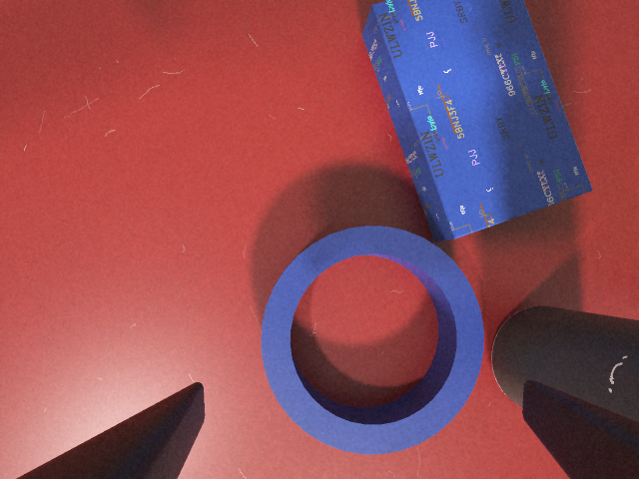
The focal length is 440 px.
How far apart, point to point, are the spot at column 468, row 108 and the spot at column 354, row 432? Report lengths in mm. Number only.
156
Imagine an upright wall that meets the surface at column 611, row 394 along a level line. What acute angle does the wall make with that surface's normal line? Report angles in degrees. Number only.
90
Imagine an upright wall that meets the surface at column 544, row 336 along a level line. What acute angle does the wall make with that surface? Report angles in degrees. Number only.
0
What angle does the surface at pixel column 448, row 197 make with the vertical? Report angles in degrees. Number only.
89
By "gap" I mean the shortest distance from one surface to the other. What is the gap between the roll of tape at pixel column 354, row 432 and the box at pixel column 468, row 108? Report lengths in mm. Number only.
7
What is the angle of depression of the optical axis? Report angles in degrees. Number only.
84
